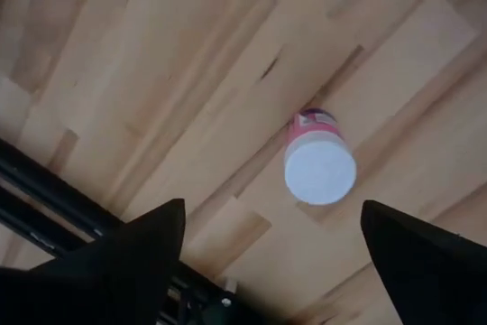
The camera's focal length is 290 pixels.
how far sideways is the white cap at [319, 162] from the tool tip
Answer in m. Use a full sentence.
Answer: Taken left-right from the claw, the white cap at [319, 162] is located 0.025 m right.
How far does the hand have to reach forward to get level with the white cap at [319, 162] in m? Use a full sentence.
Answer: Along the tool axis, the white cap at [319, 162] sits beyond the tool tip by 0.047 m.
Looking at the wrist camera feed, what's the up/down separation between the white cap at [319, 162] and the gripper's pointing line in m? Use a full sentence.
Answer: Relative to where the jaws point in the wrist view, the white cap at [319, 162] is 0.005 m up.
